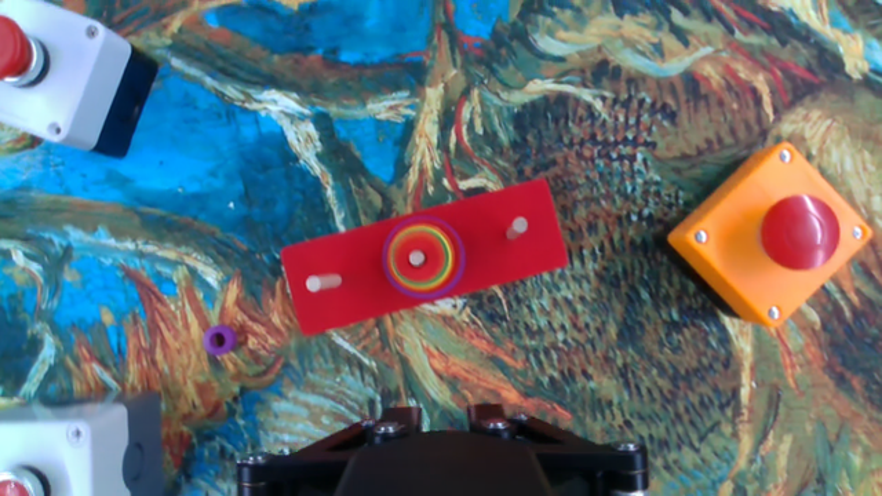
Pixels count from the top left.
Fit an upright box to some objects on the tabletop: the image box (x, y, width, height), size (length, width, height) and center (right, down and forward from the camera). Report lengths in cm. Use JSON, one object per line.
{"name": "orange push button box", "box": [668, 143, 204, 184], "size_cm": [8.2, 7.6, 8.8], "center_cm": [18.1, -0.7, 35.5]}

